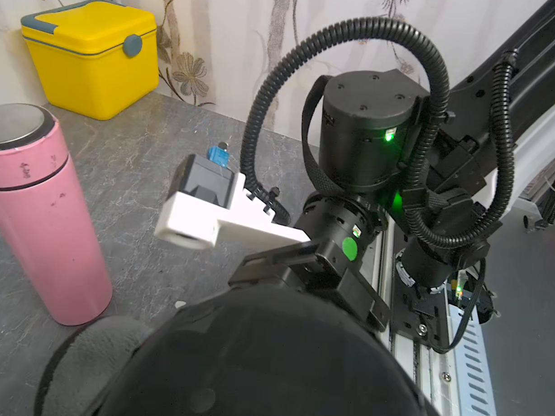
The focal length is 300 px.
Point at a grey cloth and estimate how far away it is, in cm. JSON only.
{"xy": [89, 361], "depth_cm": 16.4}
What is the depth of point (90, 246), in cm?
29.2
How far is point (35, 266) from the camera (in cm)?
26.6
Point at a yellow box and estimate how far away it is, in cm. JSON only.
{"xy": [92, 42], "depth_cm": 53.2}
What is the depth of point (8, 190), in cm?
21.3
